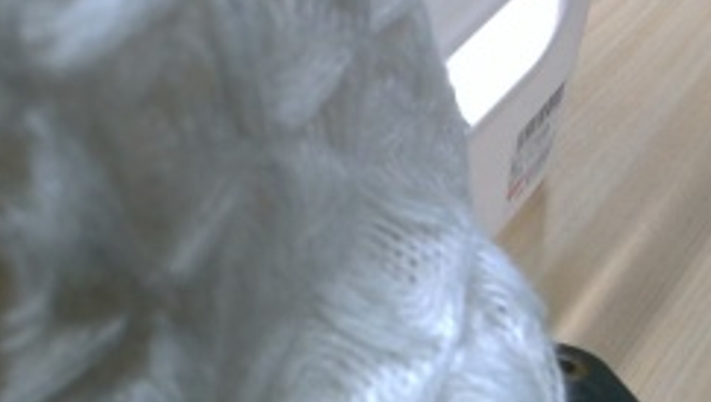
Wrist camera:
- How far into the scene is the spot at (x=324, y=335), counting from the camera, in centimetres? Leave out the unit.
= 6.1
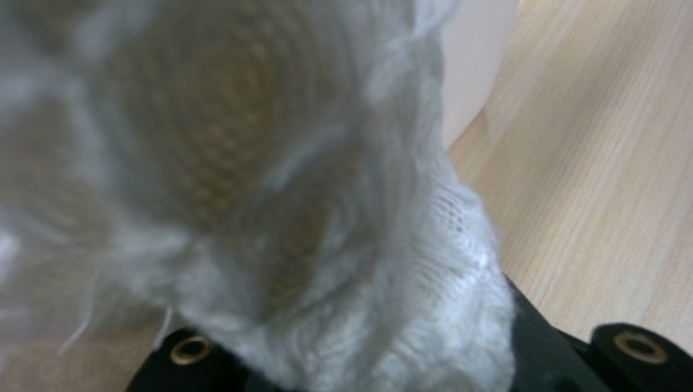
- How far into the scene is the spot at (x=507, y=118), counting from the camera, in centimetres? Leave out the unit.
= 18.9
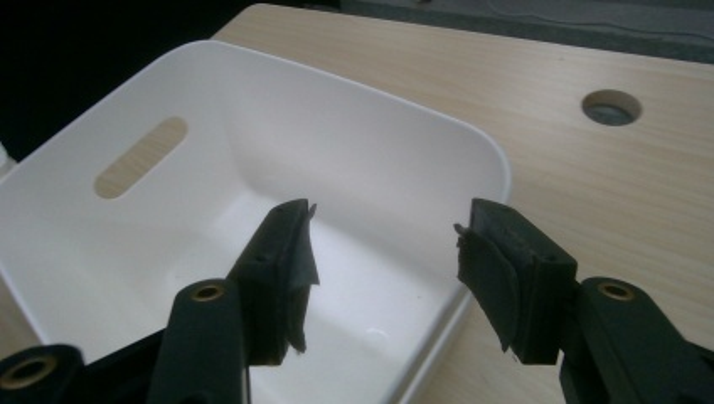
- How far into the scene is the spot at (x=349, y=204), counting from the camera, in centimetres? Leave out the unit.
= 30.7
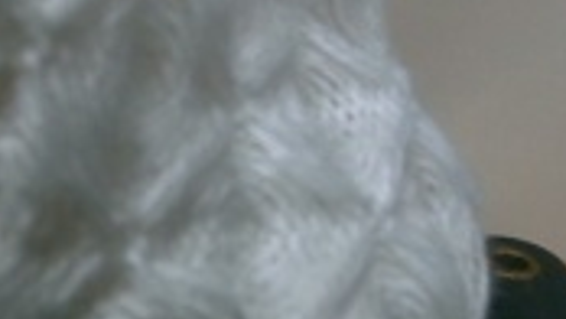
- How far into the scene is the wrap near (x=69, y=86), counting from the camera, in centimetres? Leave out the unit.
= 5.1
